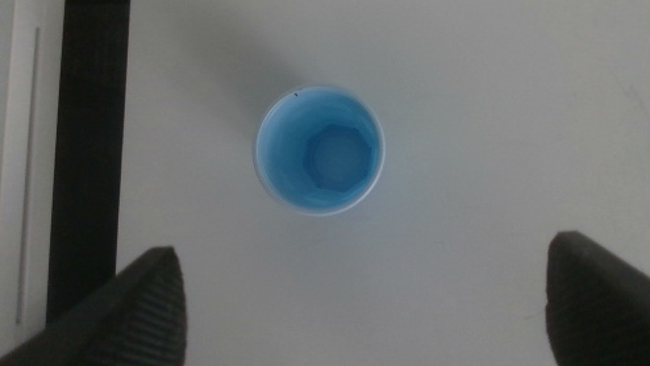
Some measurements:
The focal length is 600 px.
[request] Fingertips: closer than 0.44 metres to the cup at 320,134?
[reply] yes
